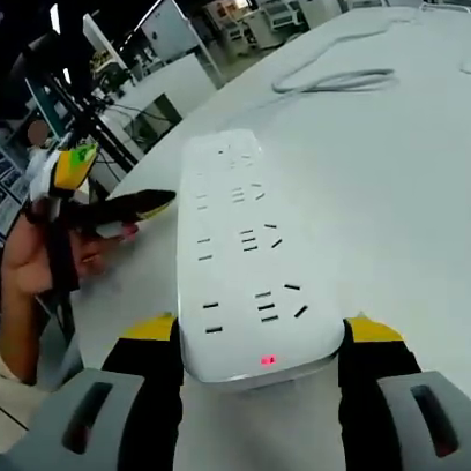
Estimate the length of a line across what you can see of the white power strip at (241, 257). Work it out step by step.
Actual size ≈ 6.9 cm
Edges: (176, 272), (310, 242)
Size in the image = √((310 − 176)² + (272 − 242)²) = 137 px
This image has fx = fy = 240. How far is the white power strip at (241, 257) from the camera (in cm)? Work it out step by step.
Distance = focal length × actual size ÷ size in the image = 240 × 6.9 ÷ 137 = 12.1 cm
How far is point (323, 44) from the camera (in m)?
0.437
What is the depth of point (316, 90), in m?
0.304
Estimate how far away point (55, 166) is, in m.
0.140
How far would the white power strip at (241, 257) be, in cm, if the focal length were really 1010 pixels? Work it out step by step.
Distance = focal length × actual size ÷ size in the image = 1010 × 6.9 ÷ 137 = 50.9 cm
